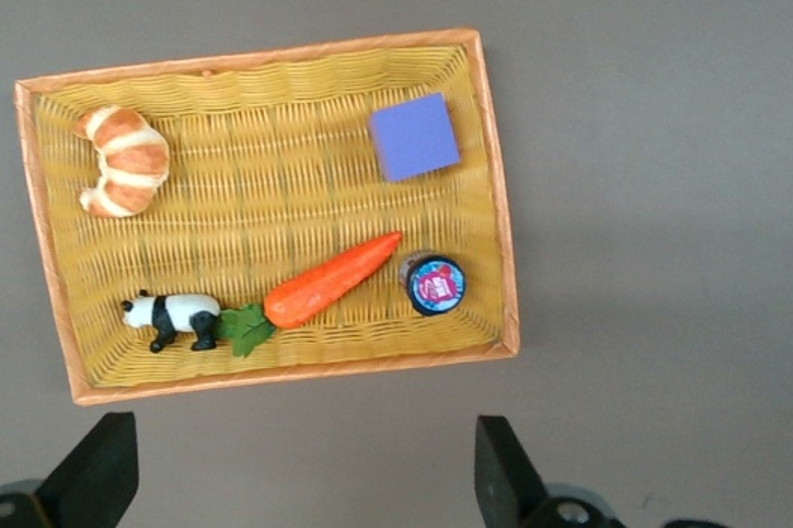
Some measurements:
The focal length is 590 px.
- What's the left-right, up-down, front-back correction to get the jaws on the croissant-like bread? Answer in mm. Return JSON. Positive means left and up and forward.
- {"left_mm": 169, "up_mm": 97, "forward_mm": 346}
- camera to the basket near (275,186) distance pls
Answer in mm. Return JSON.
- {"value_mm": 552}
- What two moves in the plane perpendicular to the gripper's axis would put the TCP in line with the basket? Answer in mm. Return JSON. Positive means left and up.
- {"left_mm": 54, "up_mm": 69}
